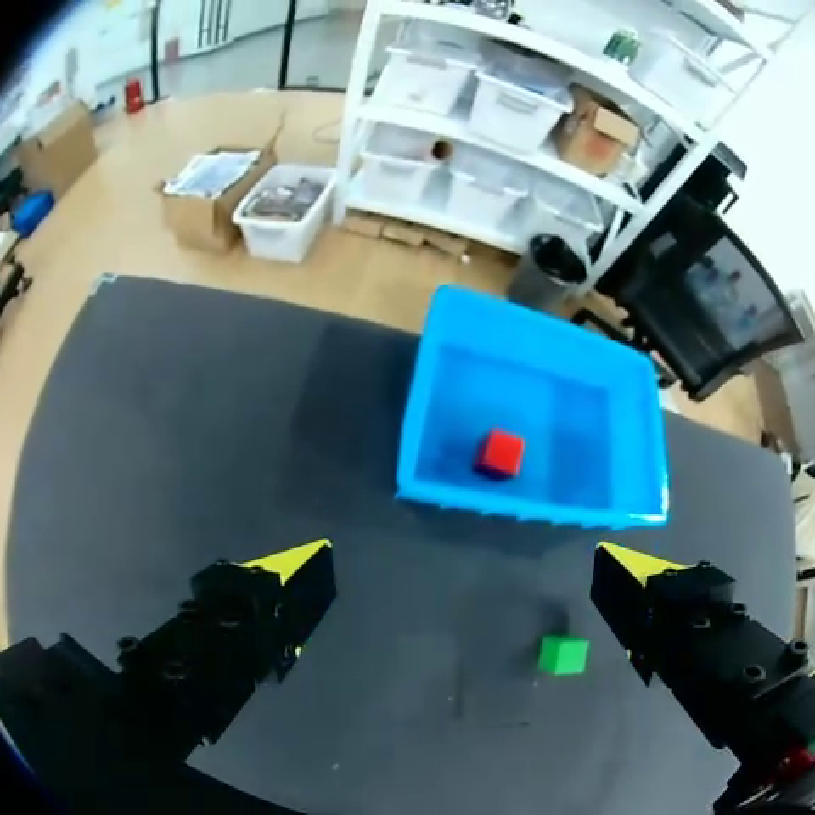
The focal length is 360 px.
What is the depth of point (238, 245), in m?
1.124
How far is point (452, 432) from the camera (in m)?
0.308
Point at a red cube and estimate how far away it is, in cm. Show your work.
Location: (498, 452)
Edge pixels: (477, 447), (522, 462)
Size in pixels = √((522 - 477)² + (462 - 447)²) = 47 px
Actual size ≈ 3.8 cm
Depth = focal length · actual size / size in pixels = 360 · 3.8 / 47 = 29.1 cm
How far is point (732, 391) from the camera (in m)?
1.815
